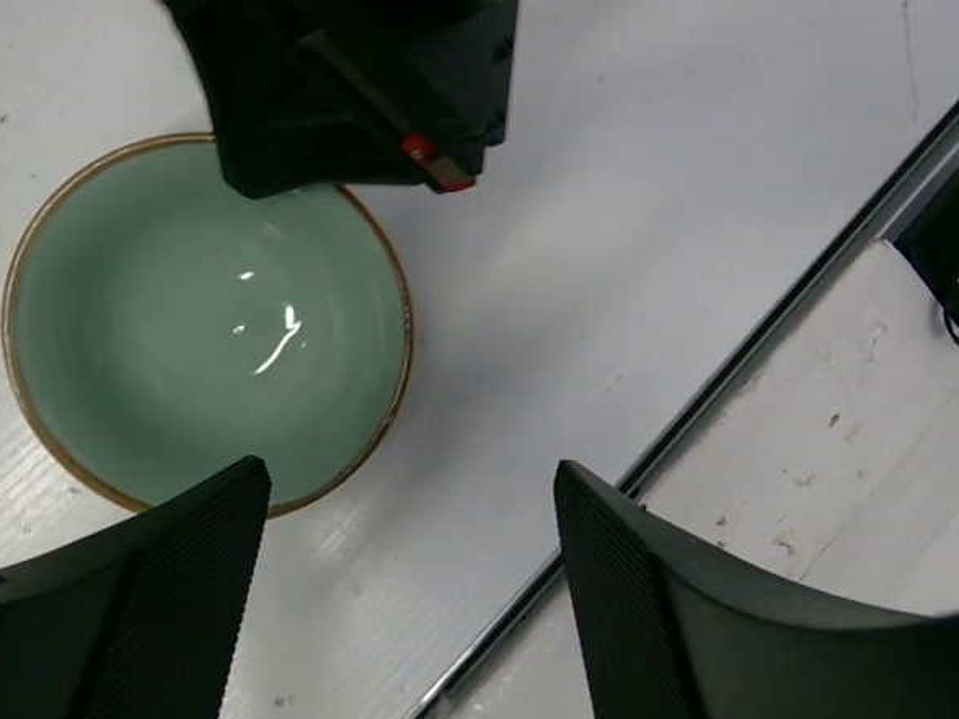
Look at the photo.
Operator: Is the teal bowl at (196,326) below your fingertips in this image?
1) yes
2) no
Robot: 2
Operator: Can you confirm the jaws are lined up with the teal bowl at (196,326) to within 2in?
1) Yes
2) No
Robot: 2
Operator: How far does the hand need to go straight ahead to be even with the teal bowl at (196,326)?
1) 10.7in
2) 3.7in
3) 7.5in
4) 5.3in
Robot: 2
